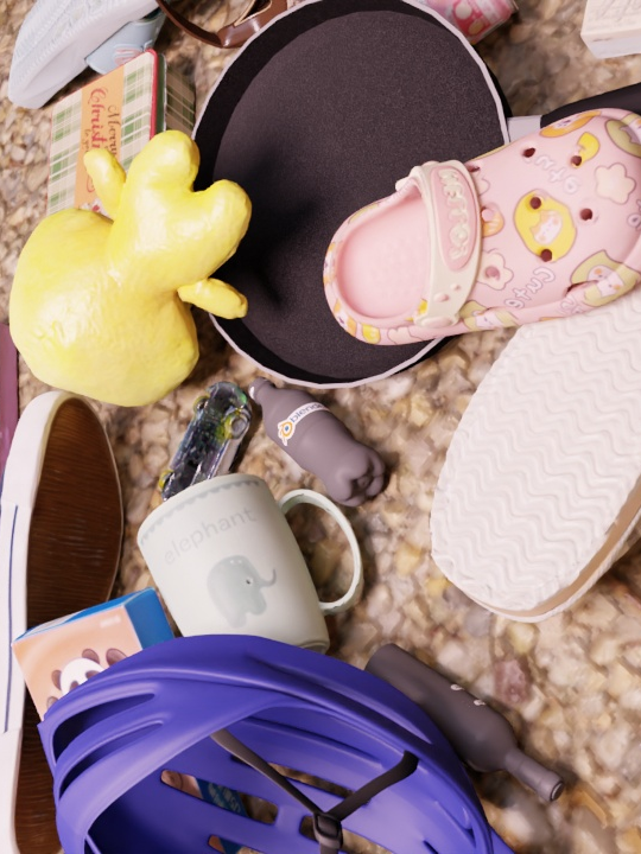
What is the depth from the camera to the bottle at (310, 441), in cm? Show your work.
Edges: (254, 379), (375, 496)
Real size across the view: about 9.9 cm
Size in the image = sqrt((375 - 254)^2 + (496 - 379)^2) = 168 px
Focal length: about 1090 px
Distance from the camera = focal length * real size / size in the image = 1090 * 9.9 / 168 = 64.2 cm
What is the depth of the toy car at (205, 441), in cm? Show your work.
Edges: (225, 381), (168, 499)
Real size across the view: about 8.2 cm
Size in the image = sqrt((225 - 168)^2 + (499 - 381)^2) = 131 px
Distance from the camera = focal length * real size / size in the image = 1090 * 8.2 / 131 = 68.2 cm
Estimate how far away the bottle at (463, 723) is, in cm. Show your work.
Edges: (384, 646), (550, 801)
Real size across the view: about 11.2 cm
Size in the image = sqrt((550 - 384)^2 + (801 - 646)^2) = 227 px
Distance from the camera = focal length * real size / size in the image = 1090 * 11.2 / 227 = 53.8 cm
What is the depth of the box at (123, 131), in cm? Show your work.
Edges: (46, 211), (193, 85)
Real size across the view: about 14.1 cm
Size in the image = sqrt((193 - 46)^2 + (211 - 85)^2) = 194 px
Distance from the camera = focal length * real size / size in the image = 1090 * 14.1 / 194 = 79.2 cm
